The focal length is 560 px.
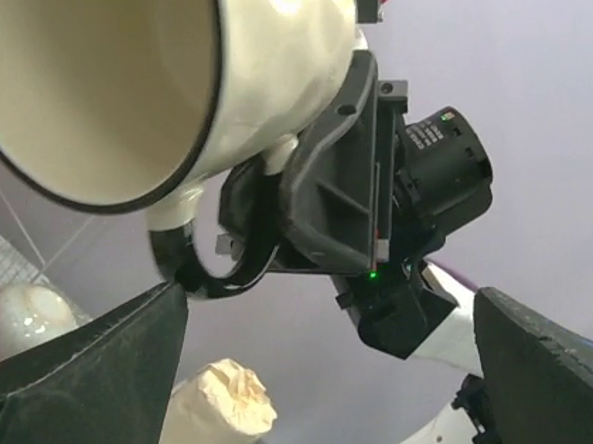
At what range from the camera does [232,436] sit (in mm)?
652

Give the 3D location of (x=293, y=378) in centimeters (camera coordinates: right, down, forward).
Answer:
(-0.4, 23.9, 84.8)

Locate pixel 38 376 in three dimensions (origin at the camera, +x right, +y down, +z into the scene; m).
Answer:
(-0.038, 0.023, 0.085)

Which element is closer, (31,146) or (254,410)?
(31,146)

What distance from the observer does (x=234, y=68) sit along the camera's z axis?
0.112m

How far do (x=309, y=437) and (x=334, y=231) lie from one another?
734mm

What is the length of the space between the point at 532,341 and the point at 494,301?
2.6cm

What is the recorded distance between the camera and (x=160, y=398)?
0.129 meters

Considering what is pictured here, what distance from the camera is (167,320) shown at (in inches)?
5.29

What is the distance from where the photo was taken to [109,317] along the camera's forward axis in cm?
11.5

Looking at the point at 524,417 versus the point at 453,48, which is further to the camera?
the point at 453,48

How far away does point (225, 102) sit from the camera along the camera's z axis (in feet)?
0.376

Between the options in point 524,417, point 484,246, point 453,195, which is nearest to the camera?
point 524,417

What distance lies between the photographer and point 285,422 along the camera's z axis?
86.7cm

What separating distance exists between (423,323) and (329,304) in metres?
0.461

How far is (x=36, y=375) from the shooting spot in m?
0.086

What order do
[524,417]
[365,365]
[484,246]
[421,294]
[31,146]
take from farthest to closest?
1. [365,365]
2. [484,246]
3. [421,294]
4. [31,146]
5. [524,417]

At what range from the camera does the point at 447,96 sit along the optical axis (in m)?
0.724

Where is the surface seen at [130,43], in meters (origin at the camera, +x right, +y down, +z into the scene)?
(-0.047, -0.051, 0.160)

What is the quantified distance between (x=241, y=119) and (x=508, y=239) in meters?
0.717

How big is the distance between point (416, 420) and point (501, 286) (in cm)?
25.7

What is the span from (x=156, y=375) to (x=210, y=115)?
5.9cm

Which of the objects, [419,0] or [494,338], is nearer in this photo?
[494,338]
